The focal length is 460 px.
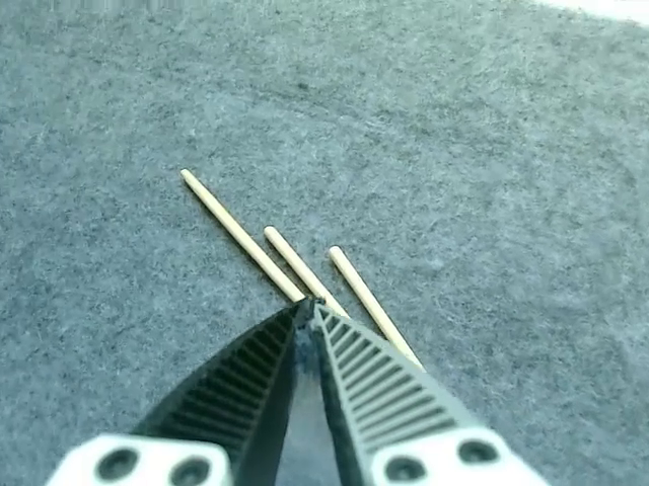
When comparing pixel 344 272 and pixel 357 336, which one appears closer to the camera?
pixel 357 336

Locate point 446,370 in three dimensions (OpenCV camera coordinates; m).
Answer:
(0.050, 0.051, 0.187)

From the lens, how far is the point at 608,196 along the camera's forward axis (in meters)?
0.196

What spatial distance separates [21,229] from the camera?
221mm

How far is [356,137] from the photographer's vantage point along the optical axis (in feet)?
0.713

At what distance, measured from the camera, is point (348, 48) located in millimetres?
230

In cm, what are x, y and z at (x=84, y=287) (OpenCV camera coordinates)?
(-11.1, 1.9, 21.3)

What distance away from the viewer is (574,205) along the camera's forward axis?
197mm

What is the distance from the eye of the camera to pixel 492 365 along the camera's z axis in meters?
0.185

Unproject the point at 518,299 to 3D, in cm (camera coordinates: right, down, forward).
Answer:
(8.1, 2.2, 19.0)

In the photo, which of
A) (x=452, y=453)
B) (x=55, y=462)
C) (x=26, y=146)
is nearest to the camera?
(x=452, y=453)

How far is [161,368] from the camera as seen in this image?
200mm

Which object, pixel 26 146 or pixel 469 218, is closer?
pixel 469 218

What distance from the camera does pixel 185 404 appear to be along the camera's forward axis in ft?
0.297

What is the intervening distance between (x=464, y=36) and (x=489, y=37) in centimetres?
1.1

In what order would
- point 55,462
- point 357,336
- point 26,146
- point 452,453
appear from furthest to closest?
point 26,146, point 55,462, point 357,336, point 452,453

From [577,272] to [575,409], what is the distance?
2.13 inches

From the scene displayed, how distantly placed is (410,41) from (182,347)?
18.2 centimetres

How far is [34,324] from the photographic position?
21.2 cm

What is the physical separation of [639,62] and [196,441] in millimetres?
243

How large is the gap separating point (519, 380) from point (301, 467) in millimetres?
93

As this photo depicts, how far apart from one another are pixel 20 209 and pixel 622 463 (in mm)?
282
